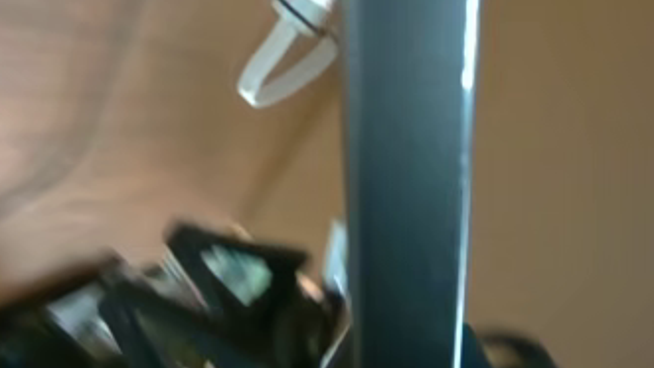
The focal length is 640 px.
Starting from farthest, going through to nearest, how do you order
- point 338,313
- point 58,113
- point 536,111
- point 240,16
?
point 536,111
point 240,16
point 58,113
point 338,313

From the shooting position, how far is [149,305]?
0.986 ft

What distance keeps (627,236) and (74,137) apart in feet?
2.486

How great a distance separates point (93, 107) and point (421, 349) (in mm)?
443

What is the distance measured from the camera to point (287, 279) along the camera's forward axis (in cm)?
36.2

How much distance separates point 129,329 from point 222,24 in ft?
0.979

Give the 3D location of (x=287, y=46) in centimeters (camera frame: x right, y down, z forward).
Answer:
(-4.0, -14.4, 67.2)

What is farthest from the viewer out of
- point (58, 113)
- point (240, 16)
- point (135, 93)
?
point (240, 16)

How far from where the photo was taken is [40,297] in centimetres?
62.8

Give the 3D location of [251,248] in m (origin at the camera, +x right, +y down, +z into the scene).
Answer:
(-0.041, 0.035, 0.373)

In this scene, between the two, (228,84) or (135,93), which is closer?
(135,93)

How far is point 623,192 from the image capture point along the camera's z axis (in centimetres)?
89.5

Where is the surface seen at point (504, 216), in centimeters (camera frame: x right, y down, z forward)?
(27.1, 5.0, 95.7)

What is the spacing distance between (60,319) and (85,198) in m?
0.133

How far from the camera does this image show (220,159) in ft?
2.518

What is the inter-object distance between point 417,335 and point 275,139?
838 mm

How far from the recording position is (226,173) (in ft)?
2.685

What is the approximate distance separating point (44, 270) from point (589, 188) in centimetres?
70.6

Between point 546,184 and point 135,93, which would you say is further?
point 546,184

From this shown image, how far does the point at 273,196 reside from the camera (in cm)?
108.4

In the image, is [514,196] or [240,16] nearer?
[240,16]

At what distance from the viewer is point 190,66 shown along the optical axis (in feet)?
1.769

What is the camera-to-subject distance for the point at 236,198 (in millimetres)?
946
